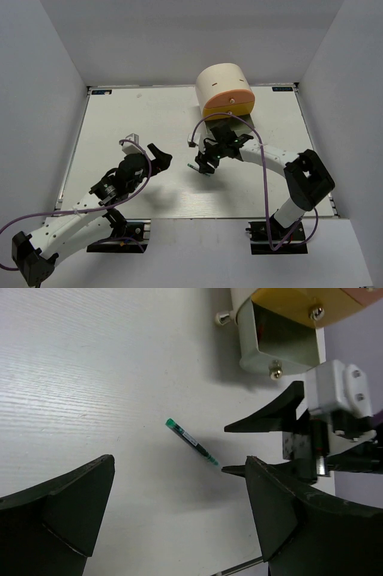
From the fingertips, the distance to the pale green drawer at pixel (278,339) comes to 43 centimetres.
